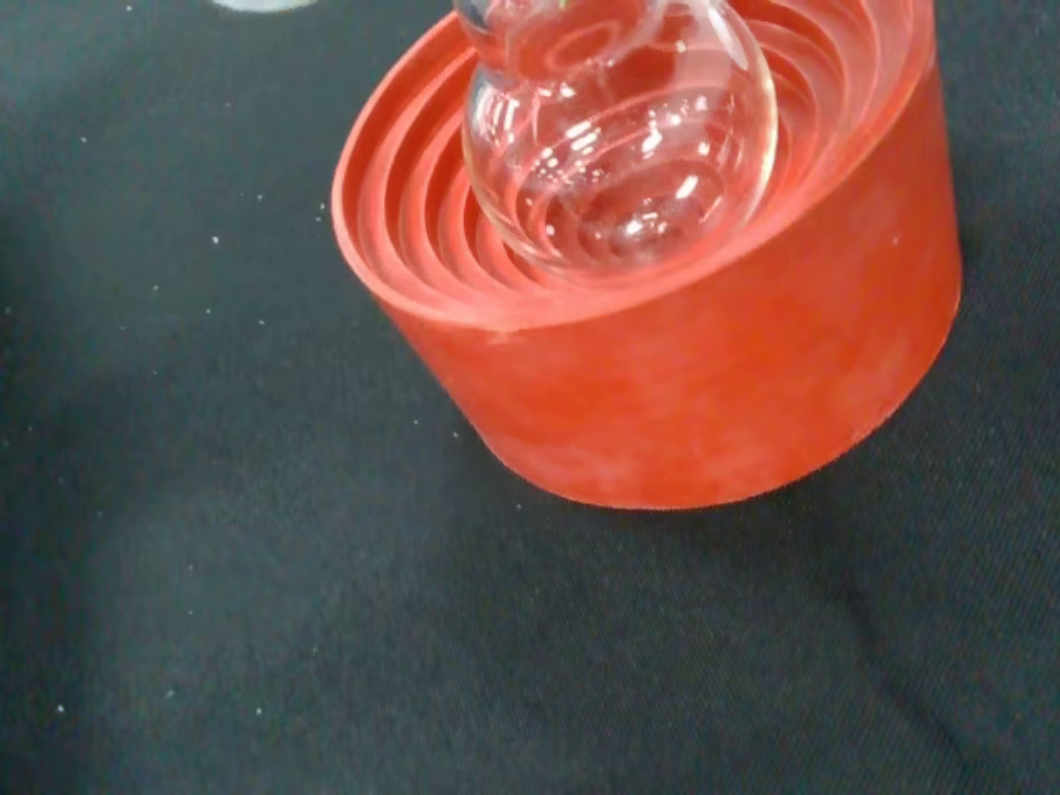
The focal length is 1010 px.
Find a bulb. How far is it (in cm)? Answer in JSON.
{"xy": [620, 123], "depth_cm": 14.9}
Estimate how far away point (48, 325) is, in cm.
26.6
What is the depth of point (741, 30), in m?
0.153
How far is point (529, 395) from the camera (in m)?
0.145
